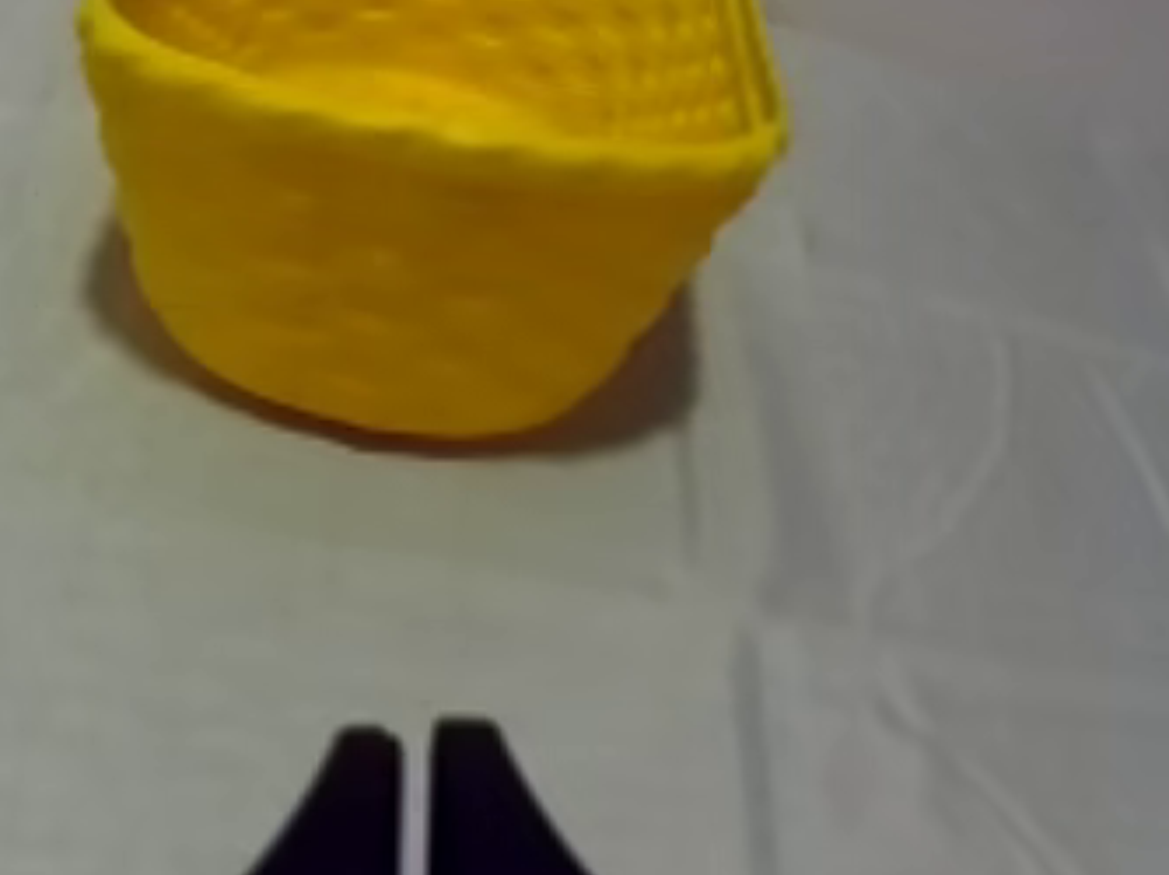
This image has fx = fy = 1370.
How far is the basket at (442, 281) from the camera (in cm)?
33.9
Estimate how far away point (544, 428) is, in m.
0.391
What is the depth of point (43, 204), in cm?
41.6
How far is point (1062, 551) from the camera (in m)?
0.405
